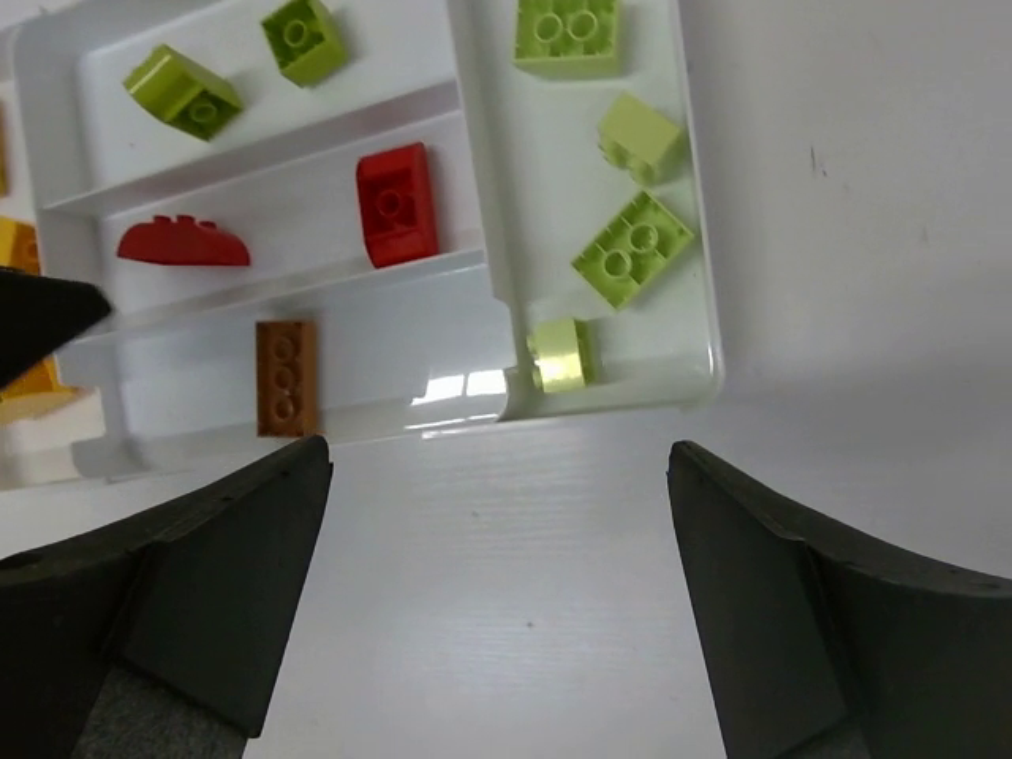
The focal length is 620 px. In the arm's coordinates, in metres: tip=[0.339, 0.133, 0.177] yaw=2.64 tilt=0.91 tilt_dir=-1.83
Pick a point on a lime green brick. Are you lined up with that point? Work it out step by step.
Lime green brick: pixel (169, 86)
Spot straight below the gripper: (607, 415)
Error right in the image ≈ -0.214 m
Error up in the image ≈ 0.166 m
Image right, in the arm's axes = (cos(yaw), sin(yaw)) = (cos(2.64), sin(2.64)) = (-0.877, 0.481)
Image up, in the arm's axes = (-sin(yaw), cos(yaw)) = (-0.481, -0.877)
Move = error right × image right + error up × image up = -0.214 × (-0.877, 0.481) + 0.166 × (-0.481, -0.877) = (0.108, -0.249) m
Target = tip + move = (0.339, 0.133) + (0.108, -0.249) = (0.447, -0.116) m
Distance to move = √(0.108² + (-0.249)²) = 0.271 m
Lined up (within 0.02 m)? 0.271 ≥ 0.02, so no
